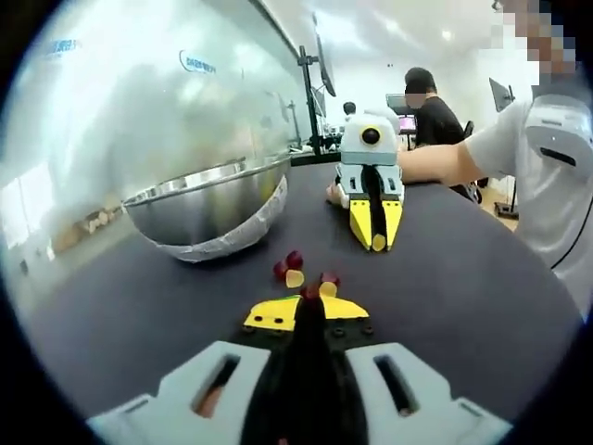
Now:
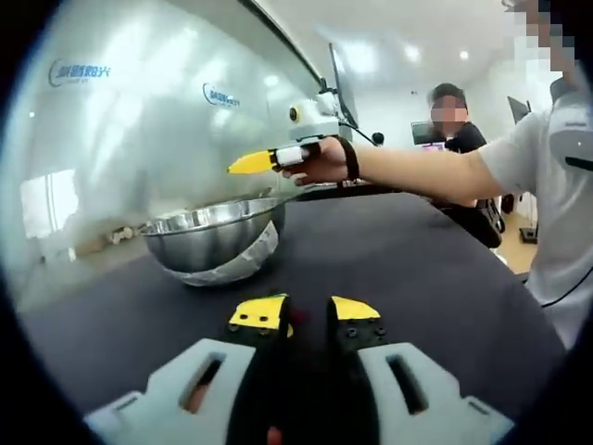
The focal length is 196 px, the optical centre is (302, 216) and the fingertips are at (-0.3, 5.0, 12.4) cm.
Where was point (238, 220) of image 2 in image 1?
[240, 176]
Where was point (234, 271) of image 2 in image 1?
[246, 235]
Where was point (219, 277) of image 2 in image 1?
[226, 246]
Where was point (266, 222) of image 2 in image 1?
[276, 176]
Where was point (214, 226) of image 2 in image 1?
[212, 184]
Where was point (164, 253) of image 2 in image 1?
[155, 225]
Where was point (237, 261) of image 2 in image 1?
[250, 224]
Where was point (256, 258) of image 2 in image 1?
[268, 219]
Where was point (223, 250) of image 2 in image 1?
[227, 213]
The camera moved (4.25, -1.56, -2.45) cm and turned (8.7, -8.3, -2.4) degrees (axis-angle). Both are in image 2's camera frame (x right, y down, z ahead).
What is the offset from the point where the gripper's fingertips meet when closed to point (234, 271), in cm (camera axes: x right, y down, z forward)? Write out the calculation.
Match in image 1: (246, 235)
Lens distortion: small
Corrected for the turn = (246, 235) rotated by (-8.7, 8.3, 2.4) degrees = (273, 263)
Disparity in x = 273 - 234 = 39 px
Pixels from centre = 273 - 302 = -29 px
Depth = (focal length * move right - pixels from centre * move ahead) / disparity = (196 * 4.25 - (-29) * (-2.45)) / 39 = (833 - 71.05) / 39 = 761.95 / 39 = 19.5 cm
Right of the camera ~ -7.2 cm
Down from the camera ~ 5.9 cm
From the fingertips = (right, down, depth) - fingertips = (-7.2, 5.9, 19.5) - (-0.3, 5.0, 12.4) = (-6.9, 0.9, 7.1) cm
If I closed now, would that point be between the fingertips? no
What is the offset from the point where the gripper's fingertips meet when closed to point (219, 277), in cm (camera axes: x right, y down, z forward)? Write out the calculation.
Match in image 1: (226, 246)
Lens distortion: too large to triangulate
Depth ~ 18.1 cm
Right of the camera ~ -8.5 cm
Down from the camera ~ 6.3 cm
From the fingertips = (right, down, depth) - fingertips = (-8.5, 6.3, 18.1) - (-0.3, 5.0, 12.4) = (-8.2, 1.3, 5.7) cm
If I closed now, would that point be between the fingertips? no
